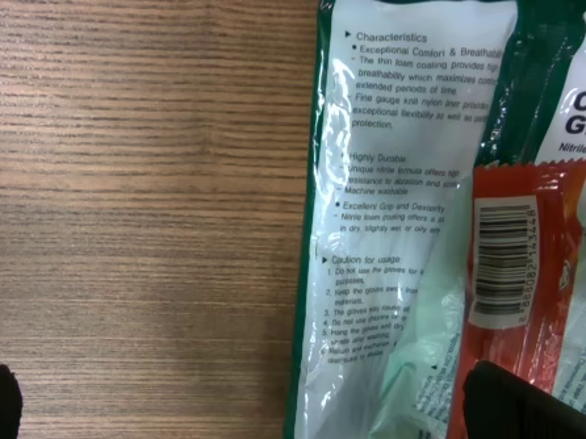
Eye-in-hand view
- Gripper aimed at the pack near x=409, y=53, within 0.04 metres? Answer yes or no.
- no
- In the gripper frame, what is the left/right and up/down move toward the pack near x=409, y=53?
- 0.049 metres right, 0.066 metres up
